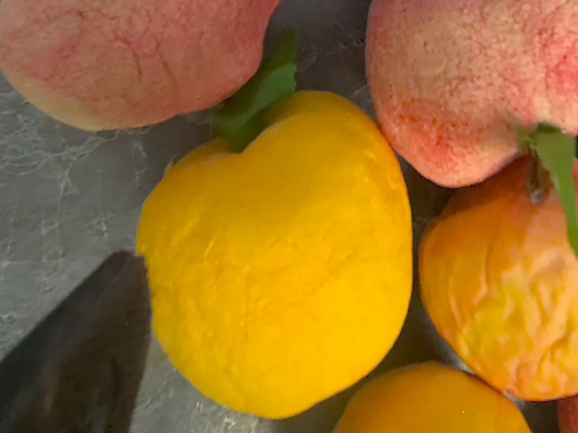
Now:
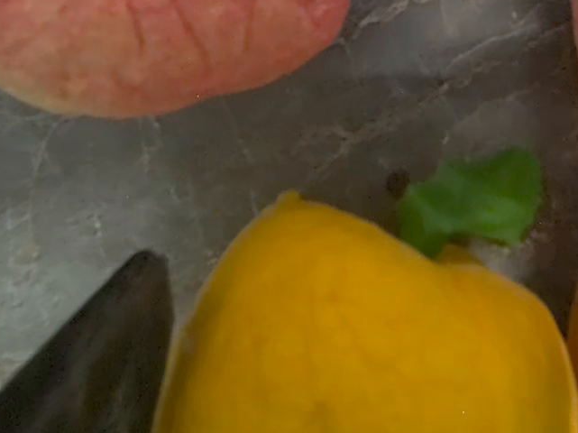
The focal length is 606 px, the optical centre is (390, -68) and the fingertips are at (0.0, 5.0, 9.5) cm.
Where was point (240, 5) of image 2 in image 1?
[193, 51]
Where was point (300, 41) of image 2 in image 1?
[231, 72]
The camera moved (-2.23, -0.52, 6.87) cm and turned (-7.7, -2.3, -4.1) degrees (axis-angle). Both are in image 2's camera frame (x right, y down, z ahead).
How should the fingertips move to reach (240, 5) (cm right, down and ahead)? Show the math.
In image 1: (193, 51)
Lens distortion: small, but non-square pixels can throw off triangulation
Depth: about 7.8 cm
Right of the camera = (x - centre x) * depth / focal length = (240 - 390) * 7.8 / 606 = -1.9 cm
Down from the camera = (y - centre y) * depth / focal length = (5 - (-68)) * 7.8 / 606 = 0.9 cm
Offset = (right, down, depth) - fingertips = (-1.9, 0.9, 7.8) - (0.0, 5.0, 9.5) = (-1.9, -4.1, -1.7) cm
Between the fingers? no
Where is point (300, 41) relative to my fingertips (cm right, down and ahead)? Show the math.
In image 1: (231, 72)
Lens distortion: small, but non-square pixels can throw off triangulation
Depth: about 8.9 cm
Right of the camera = (x - centre x) * depth / focal length = (300 - 390) * 8.9 / 606 = -1.3 cm
Down from the camera = (y - centre y) * depth / focal length = (41 - (-68)) * 8.9 / 606 = 1.6 cm
Offset = (right, down, depth) - fingertips = (-1.3, 1.6, 8.9) - (0.0, 5.0, 9.5) = (-1.3, -3.4, -0.6) cm
Between the fingers? no
